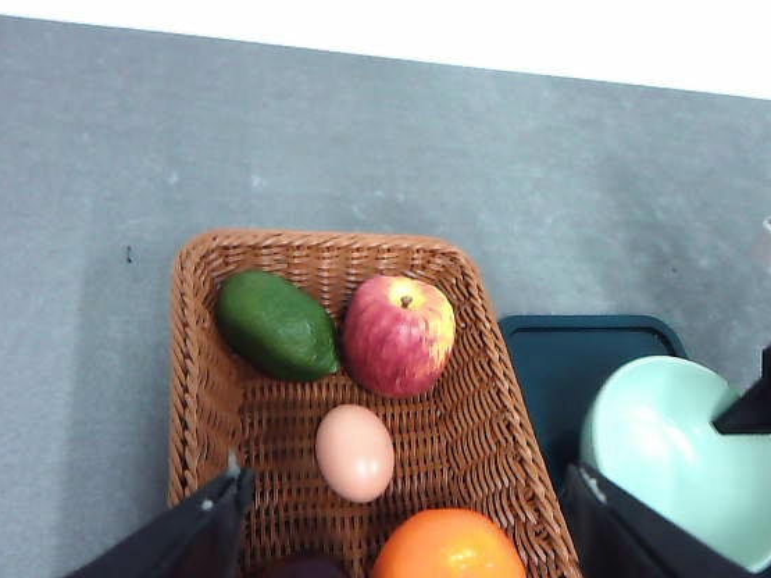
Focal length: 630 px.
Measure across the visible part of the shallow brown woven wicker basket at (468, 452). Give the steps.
Real size ~ 19.8 cm
Opposite edges: (170, 445), (538, 449)
Apparent size = sqrt((538 - 170)**2 + (449 - 445)**2) = 368 px
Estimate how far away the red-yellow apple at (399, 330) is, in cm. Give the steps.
Real size ~ 7.4 cm
Opposite edges: (383, 395), (412, 280)
Apparent size = sqrt((412 - 383)**2 + (395 - 280)**2) = 119 px
Depth = focal length * real size / apparent size = 630 * 7.4 / 119 = 39.2 cm
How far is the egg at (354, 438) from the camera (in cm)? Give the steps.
Real size ~ 5.5 cm
Opposite edges: (354, 405), (354, 500)
Apparent size = 500 - 405 = 95 px
Depth = focal length * real size / apparent size = 630 * 5.5 / 95 = 36.5 cm
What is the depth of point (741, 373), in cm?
52.9
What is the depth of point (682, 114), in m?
0.76
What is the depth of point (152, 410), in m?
0.39
